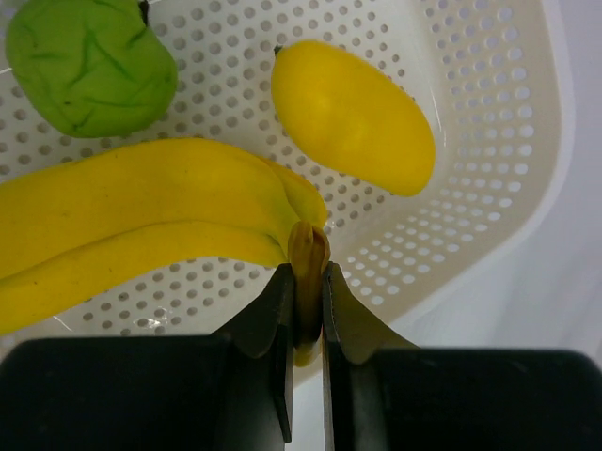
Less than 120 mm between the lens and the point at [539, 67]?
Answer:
no
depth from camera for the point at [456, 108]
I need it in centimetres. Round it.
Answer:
~27 cm
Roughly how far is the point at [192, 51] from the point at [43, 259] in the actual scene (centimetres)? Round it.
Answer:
~14 cm
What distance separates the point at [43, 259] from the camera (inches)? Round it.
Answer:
~7 in
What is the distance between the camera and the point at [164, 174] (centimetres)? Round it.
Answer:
~18 cm
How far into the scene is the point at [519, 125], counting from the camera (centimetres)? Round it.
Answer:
~24 cm
